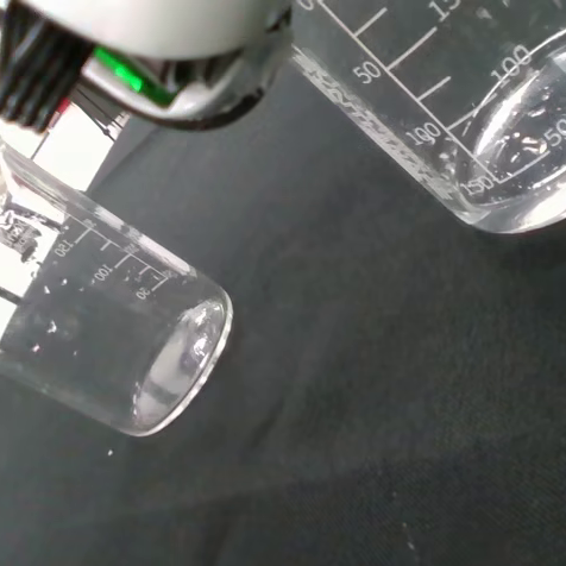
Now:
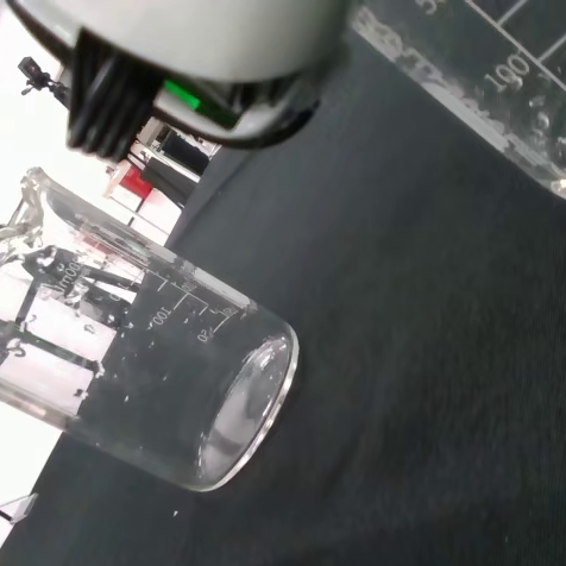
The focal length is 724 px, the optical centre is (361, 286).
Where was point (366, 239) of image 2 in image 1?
[299, 218]
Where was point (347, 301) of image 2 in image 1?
[279, 275]
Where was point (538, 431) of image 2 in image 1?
[426, 411]
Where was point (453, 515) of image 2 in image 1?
[356, 472]
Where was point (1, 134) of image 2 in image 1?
out of view
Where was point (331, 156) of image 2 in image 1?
[269, 124]
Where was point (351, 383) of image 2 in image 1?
[279, 352]
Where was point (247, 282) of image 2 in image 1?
[183, 237]
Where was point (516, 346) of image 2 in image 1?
[417, 340]
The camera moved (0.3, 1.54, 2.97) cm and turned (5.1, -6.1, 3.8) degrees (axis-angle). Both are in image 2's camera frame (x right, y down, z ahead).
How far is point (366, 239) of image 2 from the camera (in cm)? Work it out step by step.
In image 1: (299, 218)
Lens distortion: small
With the camera's turn undone = (299, 218) rotated by (-5.1, 6.1, -3.8) degrees = (374, 284)
Parallax in y = 284 - 239 = 45 px
Pixels from centre = 284 - 286 = -2 px
Depth = (focal length * move down - pixels from centre * move ahead) / parallax = (724 * 1.54 - (-2) * 2.97) / 45 = (1114.96 - (-5.94)) / 45 = 1120.9 / 45 = 24.9 cm
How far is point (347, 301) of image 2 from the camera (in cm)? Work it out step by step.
In image 1: (279, 275)
Lens distortion: small
With the camera's turn undone = (279, 275) rotated by (-5.1, 6.1, -3.8) degrees = (358, 342)
Parallax in y = 342 - 301 = 41 px
Pixels from centre = 342 - 286 = 56 px
Depth = (focal length * move down - pixels from centre * move ahead) / parallax = (724 * 1.54 - 56 * 2.97) / 41 = (1114.96 - 166.32) / 41 = 948.64 / 41 = 23.1 cm
